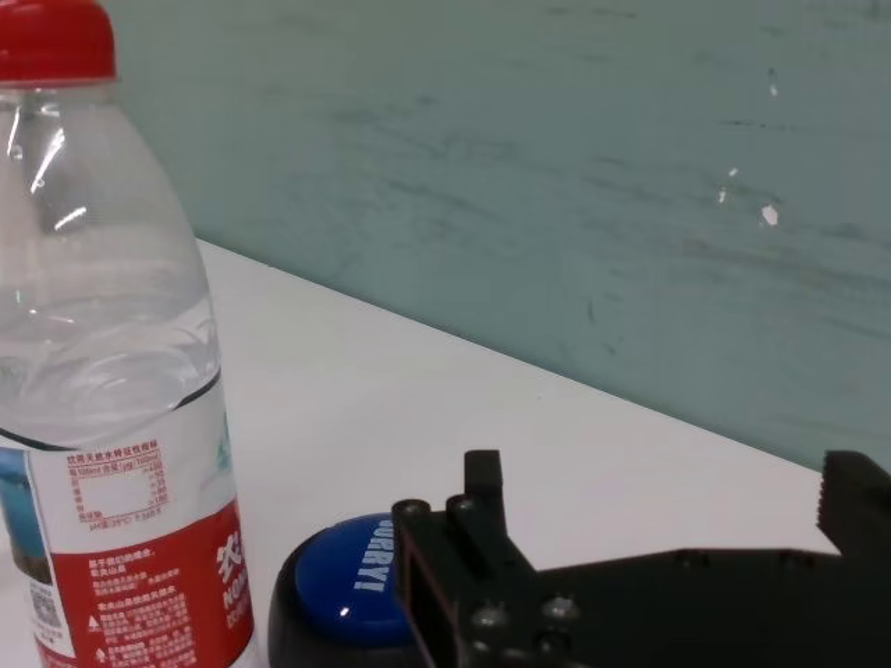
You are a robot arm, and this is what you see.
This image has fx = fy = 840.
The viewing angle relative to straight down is 68 degrees.
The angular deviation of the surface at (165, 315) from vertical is 16 degrees.
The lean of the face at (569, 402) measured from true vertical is 90 degrees.
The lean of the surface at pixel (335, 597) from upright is 72 degrees.
